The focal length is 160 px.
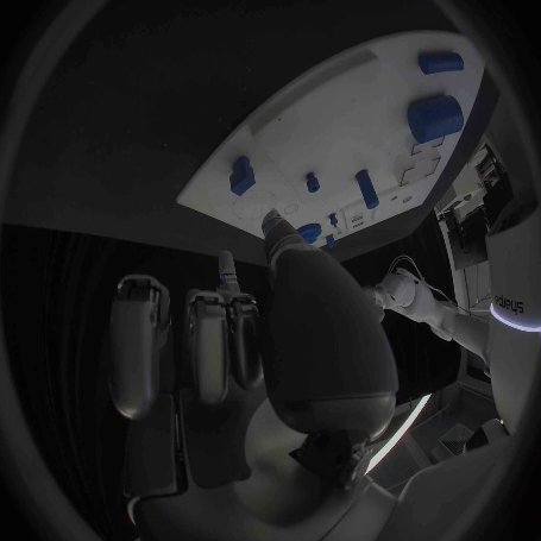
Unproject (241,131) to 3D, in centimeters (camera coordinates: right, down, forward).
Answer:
(-2.3, -9.7, 11.7)

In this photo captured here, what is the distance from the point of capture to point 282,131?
0.365 feet

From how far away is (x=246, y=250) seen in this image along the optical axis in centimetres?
36.7

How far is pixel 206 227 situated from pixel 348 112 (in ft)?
0.754

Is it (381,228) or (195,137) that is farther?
(381,228)

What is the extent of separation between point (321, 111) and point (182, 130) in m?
0.115

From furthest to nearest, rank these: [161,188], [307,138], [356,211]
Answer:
1. [356,211]
2. [161,188]
3. [307,138]

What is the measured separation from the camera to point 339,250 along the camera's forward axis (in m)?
0.552

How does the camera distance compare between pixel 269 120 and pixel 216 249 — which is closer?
pixel 269 120

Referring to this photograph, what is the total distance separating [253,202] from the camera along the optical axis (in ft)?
0.695

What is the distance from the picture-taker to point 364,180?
0.165 meters

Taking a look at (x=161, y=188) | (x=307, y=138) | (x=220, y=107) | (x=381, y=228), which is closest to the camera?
(x=220, y=107)

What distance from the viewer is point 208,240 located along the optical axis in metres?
0.283

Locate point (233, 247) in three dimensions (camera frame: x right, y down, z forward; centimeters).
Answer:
(-8.0, -4.0, 33.9)

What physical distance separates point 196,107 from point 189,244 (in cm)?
21.5

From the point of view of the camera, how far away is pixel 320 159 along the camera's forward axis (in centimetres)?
14.6

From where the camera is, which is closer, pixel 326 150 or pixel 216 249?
pixel 326 150

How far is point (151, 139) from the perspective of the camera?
0.318 feet

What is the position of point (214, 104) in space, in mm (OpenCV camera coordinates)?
(-42, -106, 95)

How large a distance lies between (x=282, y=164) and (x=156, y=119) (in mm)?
119

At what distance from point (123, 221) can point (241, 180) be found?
0.603 ft

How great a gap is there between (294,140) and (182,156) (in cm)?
10.6

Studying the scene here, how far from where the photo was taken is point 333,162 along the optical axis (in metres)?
0.151
